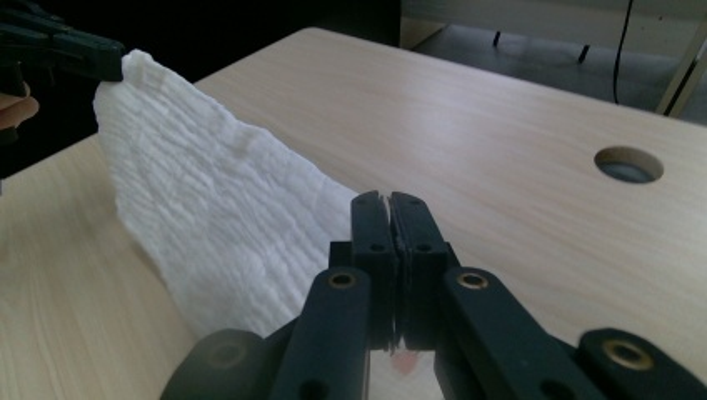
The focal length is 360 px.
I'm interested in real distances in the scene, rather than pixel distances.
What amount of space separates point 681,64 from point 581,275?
4.269 feet

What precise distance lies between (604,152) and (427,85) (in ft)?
0.681

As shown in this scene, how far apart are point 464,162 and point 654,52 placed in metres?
1.242

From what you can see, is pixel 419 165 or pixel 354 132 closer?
pixel 419 165

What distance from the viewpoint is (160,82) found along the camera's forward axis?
0.785 ft

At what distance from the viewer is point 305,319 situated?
0.058 m

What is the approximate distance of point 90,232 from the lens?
0.362 meters

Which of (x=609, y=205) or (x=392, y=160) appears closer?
(x=609, y=205)

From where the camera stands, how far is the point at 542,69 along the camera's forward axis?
166.3 centimetres

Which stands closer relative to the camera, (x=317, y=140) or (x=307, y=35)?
(x=317, y=140)

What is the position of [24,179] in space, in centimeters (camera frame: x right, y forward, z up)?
(-41.8, 45.8, 2.6)

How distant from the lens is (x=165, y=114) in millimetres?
232

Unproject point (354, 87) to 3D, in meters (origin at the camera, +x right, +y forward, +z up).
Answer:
(0.002, 0.477, 0.147)

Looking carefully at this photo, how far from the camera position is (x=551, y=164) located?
32.3cm

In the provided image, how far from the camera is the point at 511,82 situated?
16.68 inches

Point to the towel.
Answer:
(207,219)

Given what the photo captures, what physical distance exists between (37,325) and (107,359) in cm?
8.6

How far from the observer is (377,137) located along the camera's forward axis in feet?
1.282
